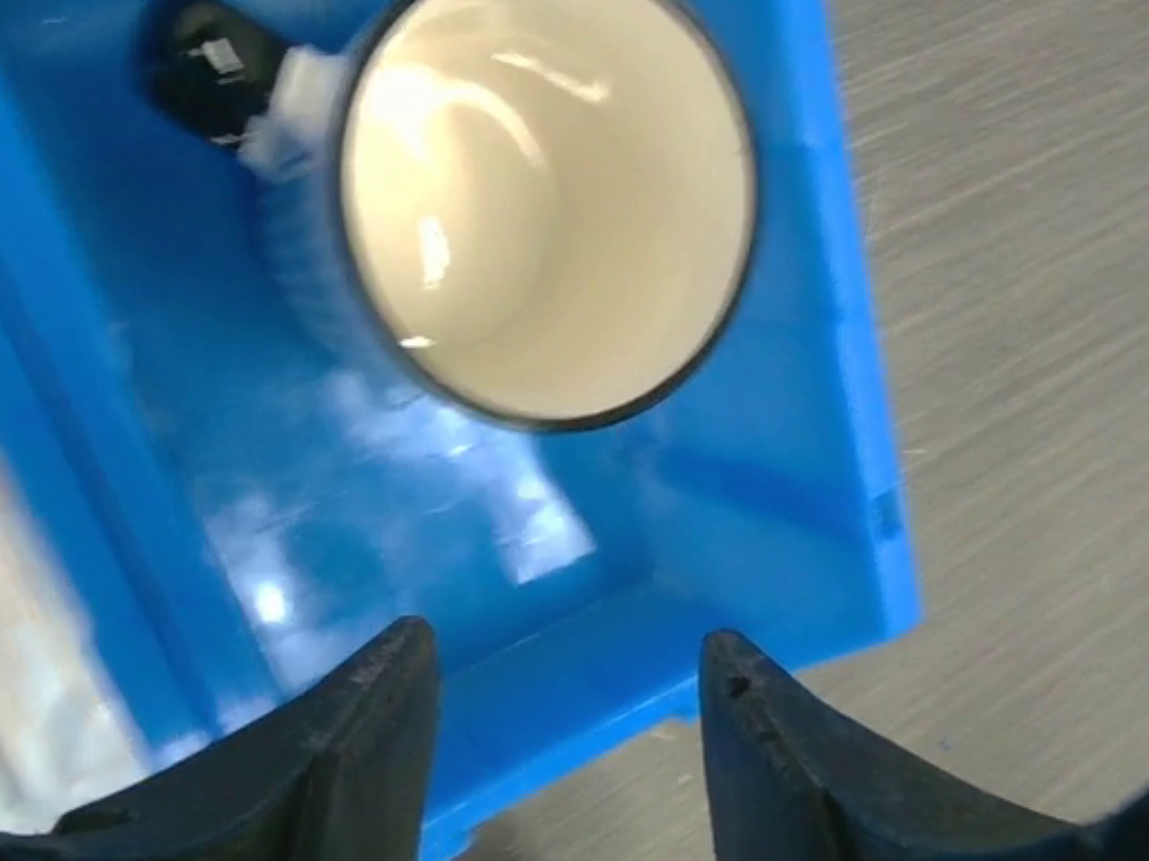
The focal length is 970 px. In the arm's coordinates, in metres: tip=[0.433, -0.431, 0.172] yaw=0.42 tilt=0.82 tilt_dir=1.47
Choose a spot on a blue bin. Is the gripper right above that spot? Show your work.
Blue bin: at (275, 507)
Spot straight below the gripper: (340, 506)
Error right in the picture ~ -0.017 m
Error up in the picture ~ 0.001 m
Picture right, in the arm's axes = (cos(yaw), sin(yaw)) = (cos(0.42), sin(0.42)) = (0.913, 0.408)
Picture up, in the arm's axes = (-sin(yaw), cos(yaw)) = (-0.408, 0.913)
Move = error right * picture right + error up * picture up = -0.017 * (0.913, 0.408) + 0.001 * (-0.408, 0.913) = (-0.016, -0.006) m
Goal = tip + move = (0.433, -0.431) + (-0.016, -0.006) = (0.417, -0.437) m
Distance to move = sqrt((-0.016)**2 + (-0.006)**2) = 0.017 m
Lined up (within 0.02 m)? 0.017 < 0.02, so yes
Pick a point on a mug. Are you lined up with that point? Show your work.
Mug: at (505, 159)
Spot straight below the gripper: (340, 506)
Error right in the picture ~ 0.043 m
Error up in the picture ~ 0.092 m
Picture right, in the arm's axes = (cos(yaw), sin(yaw)) = (cos(0.42), sin(0.42)) = (0.913, 0.408)
Picture up, in the arm's axes = (-sin(yaw), cos(yaw)) = (-0.408, 0.913)
Move = error right * picture right + error up * picture up = 0.043 * (0.913, 0.408) + 0.092 * (-0.408, 0.913) = (0.002, 0.102) m
Goal = tip + move = (0.433, -0.431) + (0.002, 0.102) = (0.435, -0.329) m
Distance to move = sqrt(0.002**2 + 0.102**2) = 0.102 m
Lined up (within 0.02 m)? 0.102 >= 0.02, so no
